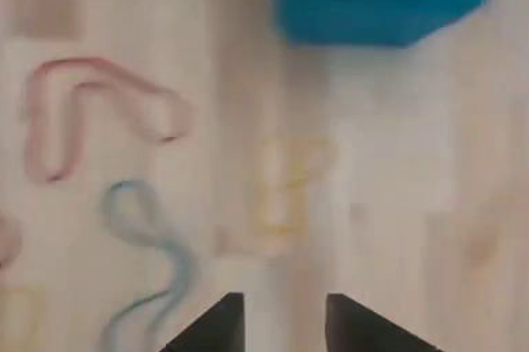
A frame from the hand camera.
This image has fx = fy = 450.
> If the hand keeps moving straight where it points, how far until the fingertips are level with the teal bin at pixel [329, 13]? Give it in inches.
8.3 in
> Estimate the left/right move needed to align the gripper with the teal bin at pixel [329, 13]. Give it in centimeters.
Right: 4.1 cm
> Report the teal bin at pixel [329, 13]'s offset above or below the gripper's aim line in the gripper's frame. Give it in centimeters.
Up: 8.7 cm
